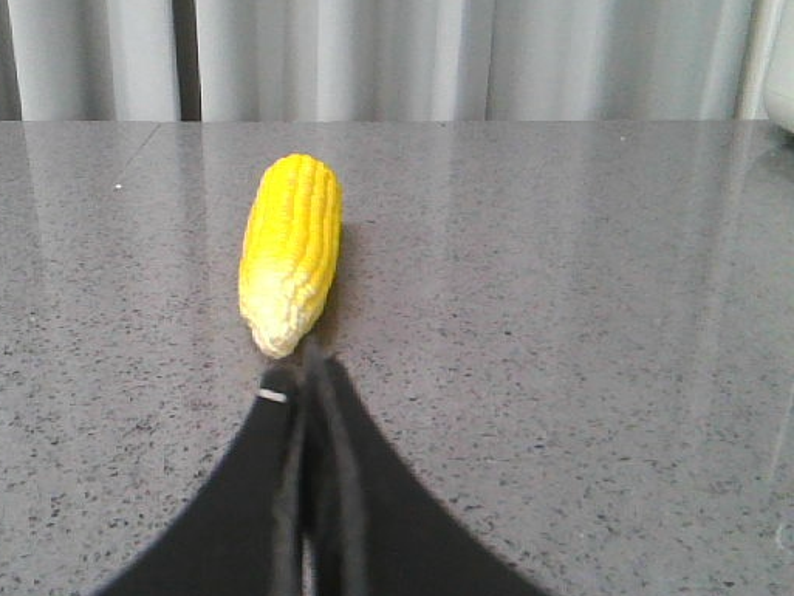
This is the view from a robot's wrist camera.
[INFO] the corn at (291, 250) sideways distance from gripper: 0.6 centimetres left
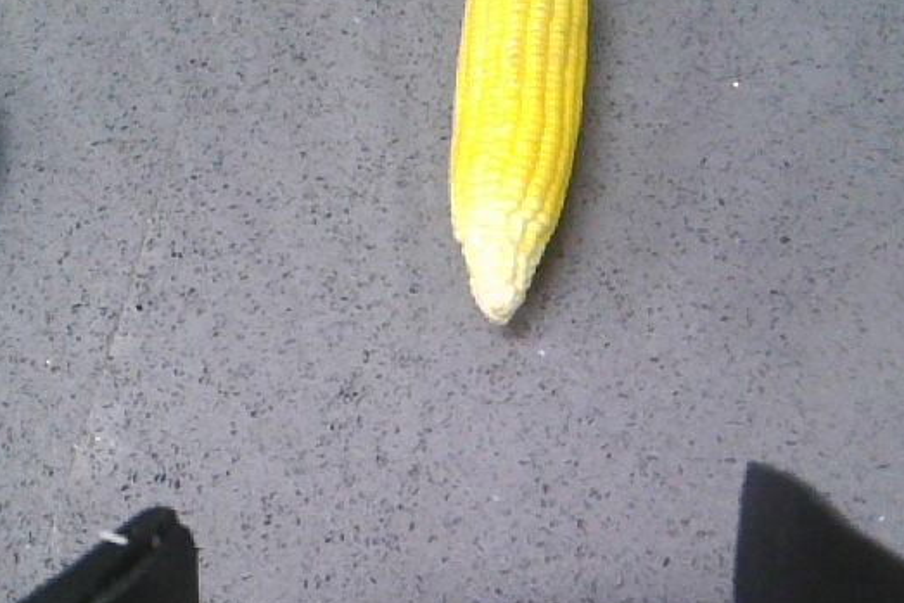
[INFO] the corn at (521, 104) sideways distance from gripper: 1.8 centimetres right
